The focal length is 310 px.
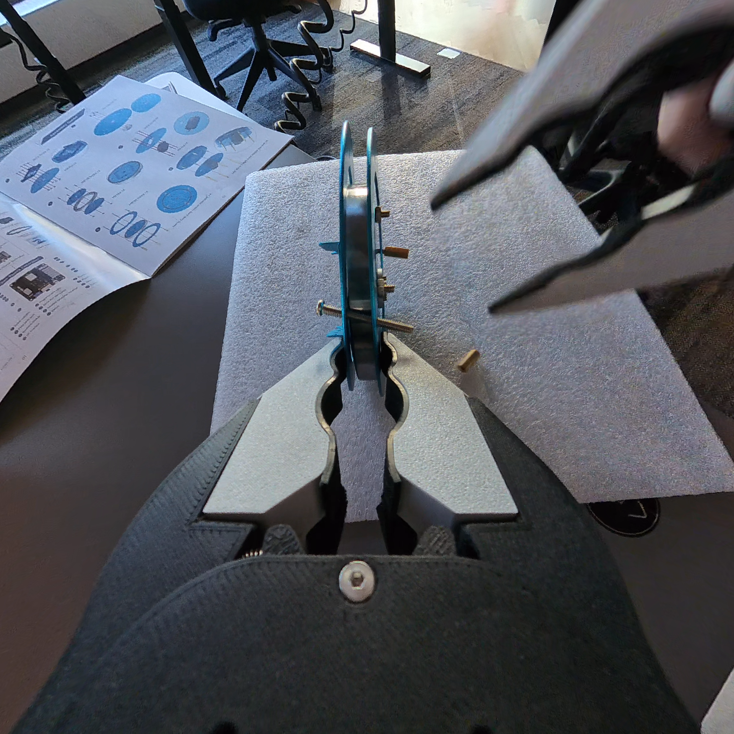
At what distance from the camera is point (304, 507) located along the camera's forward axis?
6.9 centimetres

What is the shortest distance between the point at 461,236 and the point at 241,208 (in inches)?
7.92

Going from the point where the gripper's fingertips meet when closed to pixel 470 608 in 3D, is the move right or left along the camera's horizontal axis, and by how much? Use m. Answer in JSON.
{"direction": "right", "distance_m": 0.016}

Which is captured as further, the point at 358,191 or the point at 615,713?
the point at 358,191

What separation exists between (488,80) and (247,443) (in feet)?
7.080

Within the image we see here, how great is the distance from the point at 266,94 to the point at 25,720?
2375mm

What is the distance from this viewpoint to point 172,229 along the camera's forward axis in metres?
0.283

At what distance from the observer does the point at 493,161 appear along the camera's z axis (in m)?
0.095

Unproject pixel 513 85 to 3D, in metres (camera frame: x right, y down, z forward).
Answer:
(0.707, -1.354, 1.481)

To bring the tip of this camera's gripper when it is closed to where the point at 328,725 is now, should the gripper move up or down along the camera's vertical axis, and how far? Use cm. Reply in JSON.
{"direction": "down", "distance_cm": 5.8}

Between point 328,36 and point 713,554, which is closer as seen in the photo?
point 713,554

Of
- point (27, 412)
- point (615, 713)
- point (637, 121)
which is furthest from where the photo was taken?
point (637, 121)

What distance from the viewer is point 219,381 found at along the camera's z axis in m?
0.213

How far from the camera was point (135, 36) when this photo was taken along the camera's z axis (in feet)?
6.972

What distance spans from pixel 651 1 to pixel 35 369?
375 millimetres

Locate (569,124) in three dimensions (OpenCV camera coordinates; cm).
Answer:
(5.9, -7.1, 9.0)

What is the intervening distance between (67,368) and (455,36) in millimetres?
2537

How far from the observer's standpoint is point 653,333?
0.186m

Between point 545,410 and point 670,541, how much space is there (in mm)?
78

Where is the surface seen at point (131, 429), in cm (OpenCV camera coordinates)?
(-15.8, 4.2, 20.7)

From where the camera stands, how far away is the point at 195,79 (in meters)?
1.219

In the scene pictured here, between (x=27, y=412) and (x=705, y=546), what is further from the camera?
(x=27, y=412)

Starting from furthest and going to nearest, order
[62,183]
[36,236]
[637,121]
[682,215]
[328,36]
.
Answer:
[328,36] → [637,121] → [62,183] → [36,236] → [682,215]

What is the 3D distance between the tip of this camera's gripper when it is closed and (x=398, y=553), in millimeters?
112

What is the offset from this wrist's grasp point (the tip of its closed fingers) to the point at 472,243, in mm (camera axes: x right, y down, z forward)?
(81, -79, 81)

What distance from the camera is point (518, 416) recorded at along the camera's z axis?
0.177m

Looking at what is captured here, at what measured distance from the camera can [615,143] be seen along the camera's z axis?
70.9 centimetres
